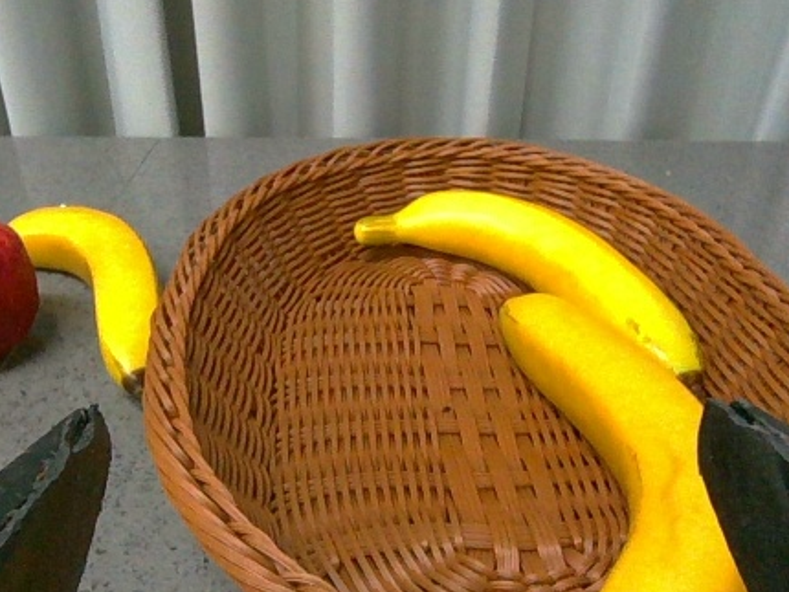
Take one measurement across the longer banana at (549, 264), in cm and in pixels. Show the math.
True size ≈ 15.8 cm
Edges: (405, 205), (685, 321)
Size in pixels = √((685 - 405)² + (321 - 205)²) = 303 px
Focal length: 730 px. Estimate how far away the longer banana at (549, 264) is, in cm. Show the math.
Depth = focal length · true size / size in pixels = 730 · 15.8 / 303 = 38.1 cm
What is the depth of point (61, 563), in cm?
8.5
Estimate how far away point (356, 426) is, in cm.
30.8
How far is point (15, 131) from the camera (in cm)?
64.9
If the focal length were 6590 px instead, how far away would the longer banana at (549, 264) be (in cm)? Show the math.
Depth = focal length · true size / size in pixels = 6590 · 15.8 / 303 = 343.6 cm
